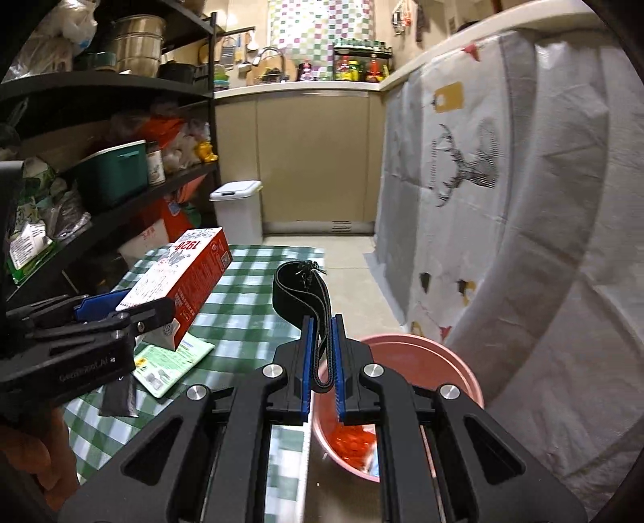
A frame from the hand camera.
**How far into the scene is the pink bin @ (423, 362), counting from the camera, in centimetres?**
Close to 38.1 centimetres.

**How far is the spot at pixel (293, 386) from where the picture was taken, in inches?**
Roughly 2.8 inches from the viewpoint.

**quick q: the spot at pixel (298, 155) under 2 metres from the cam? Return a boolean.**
true

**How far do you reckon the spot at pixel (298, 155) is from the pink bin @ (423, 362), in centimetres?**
107.5 centimetres

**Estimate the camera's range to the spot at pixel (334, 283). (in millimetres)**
Around 1018 millimetres.

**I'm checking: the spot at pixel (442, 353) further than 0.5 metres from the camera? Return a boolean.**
false

